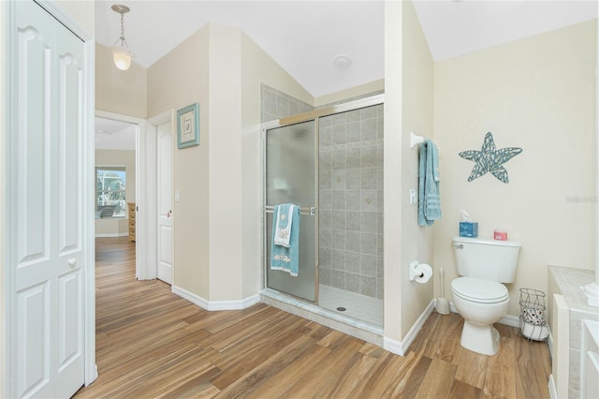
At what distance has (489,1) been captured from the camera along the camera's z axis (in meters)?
2.08

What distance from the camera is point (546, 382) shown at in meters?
1.65

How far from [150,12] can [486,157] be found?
338 centimetres

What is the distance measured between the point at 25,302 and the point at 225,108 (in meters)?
2.03

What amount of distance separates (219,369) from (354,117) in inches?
99.2

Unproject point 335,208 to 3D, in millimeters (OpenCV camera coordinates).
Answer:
(409, 101, 3162)

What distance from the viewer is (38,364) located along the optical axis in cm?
135

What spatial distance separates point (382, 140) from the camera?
2.77 m

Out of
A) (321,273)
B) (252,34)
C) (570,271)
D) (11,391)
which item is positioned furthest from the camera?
(321,273)

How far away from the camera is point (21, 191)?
4.16 feet

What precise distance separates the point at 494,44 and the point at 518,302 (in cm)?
220

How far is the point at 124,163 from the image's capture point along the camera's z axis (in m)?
7.58

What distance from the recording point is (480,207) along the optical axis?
2.50 metres

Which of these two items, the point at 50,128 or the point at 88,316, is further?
the point at 88,316

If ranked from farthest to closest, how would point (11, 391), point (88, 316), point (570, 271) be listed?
point (570, 271) > point (88, 316) > point (11, 391)

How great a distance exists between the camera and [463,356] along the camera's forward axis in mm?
1925

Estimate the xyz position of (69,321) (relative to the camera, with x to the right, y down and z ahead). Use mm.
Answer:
(-1270, 675, 1541)

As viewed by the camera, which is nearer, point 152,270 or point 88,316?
point 88,316

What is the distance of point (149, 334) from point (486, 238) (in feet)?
9.72

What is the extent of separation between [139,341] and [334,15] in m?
3.11

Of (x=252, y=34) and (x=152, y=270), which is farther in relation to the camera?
(x=152, y=270)

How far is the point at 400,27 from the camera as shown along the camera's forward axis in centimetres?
190

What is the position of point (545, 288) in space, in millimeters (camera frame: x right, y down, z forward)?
(1976, 711, 2242)
